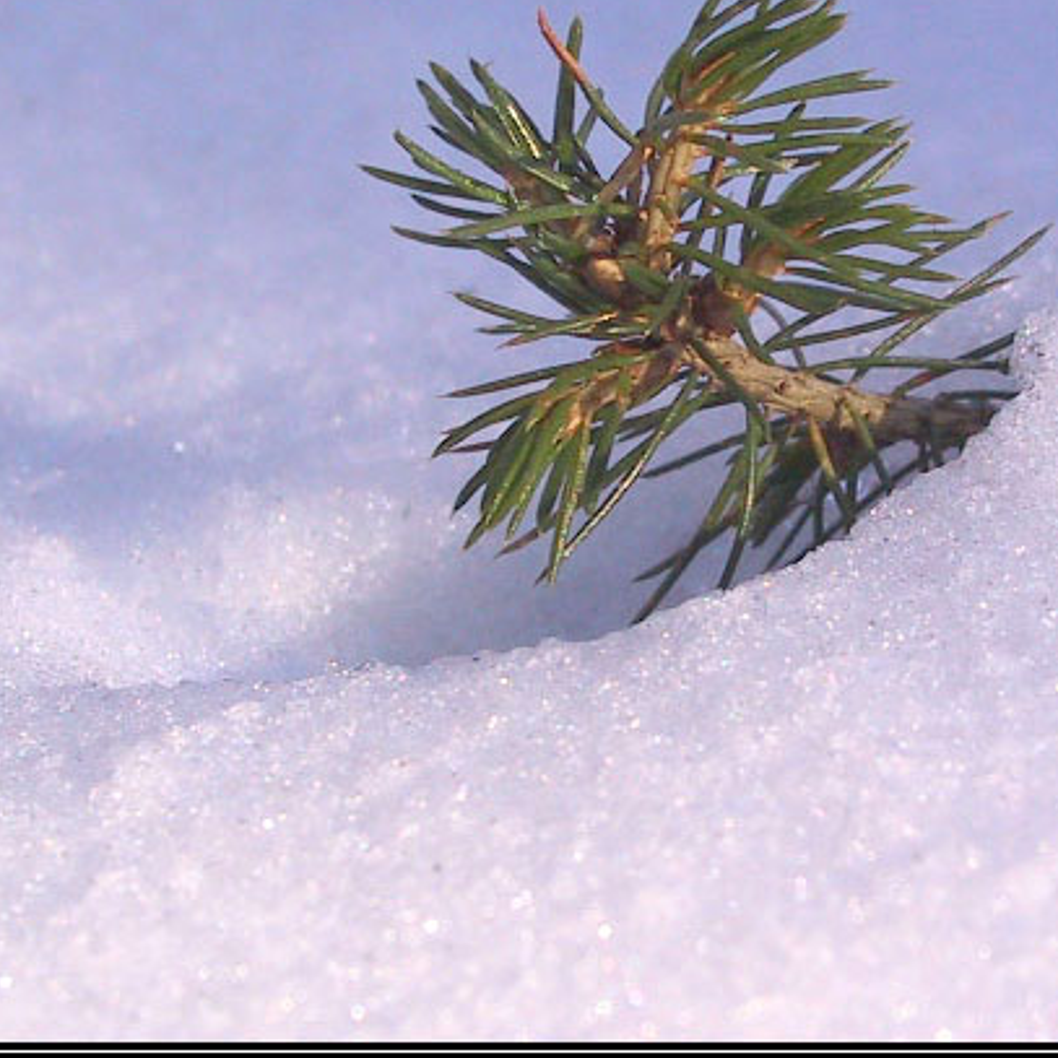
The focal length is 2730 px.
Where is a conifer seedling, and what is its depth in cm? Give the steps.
Position in the image: (703, 292)
Opposite edges: (474, 63), (900, 479)
Size in the image = √((900 − 474)² + (479 − 63)²) = 595 px
Physical size ≈ 5.7 cm
Depth = focal length × physical size / size in the image = 2730 × 5.7 / 595 = 26.2 cm
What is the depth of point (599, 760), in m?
0.239
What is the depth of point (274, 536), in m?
0.311
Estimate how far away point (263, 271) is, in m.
0.365
